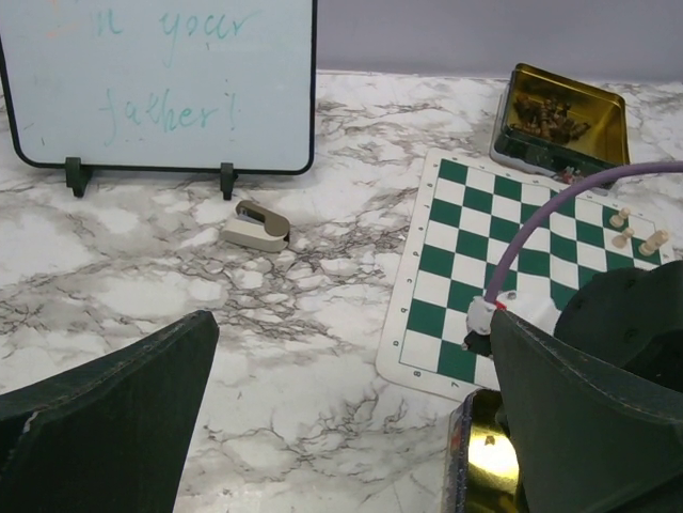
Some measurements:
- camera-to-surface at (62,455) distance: 8 cm
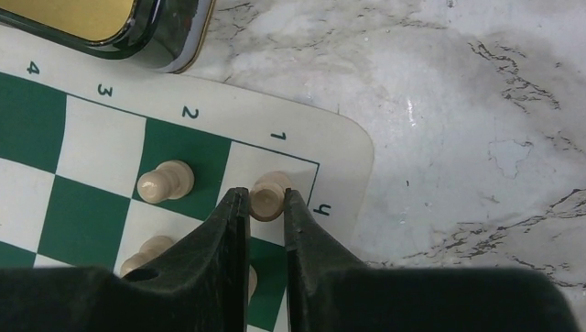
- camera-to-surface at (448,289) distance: 3 cm
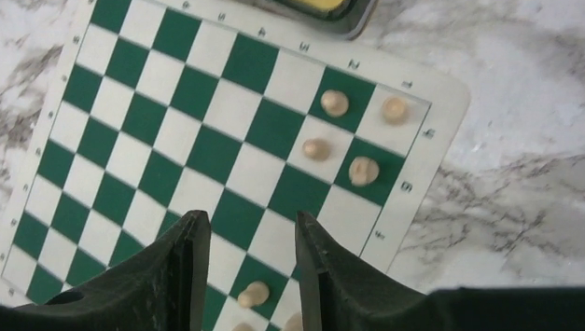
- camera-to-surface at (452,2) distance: 27 cm
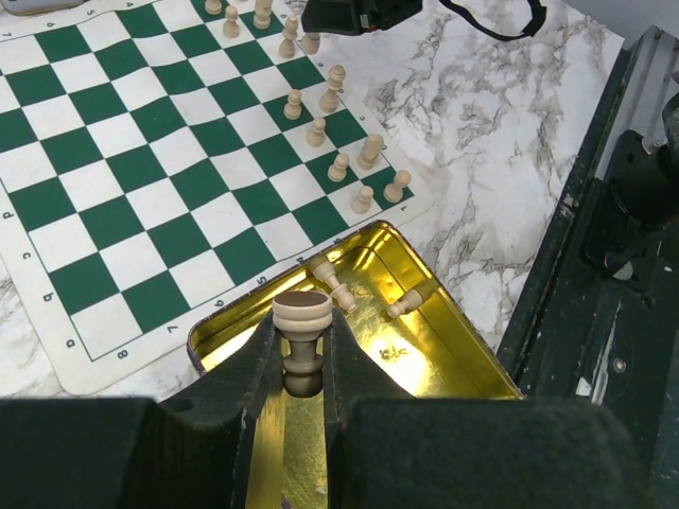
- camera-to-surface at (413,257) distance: 34 cm
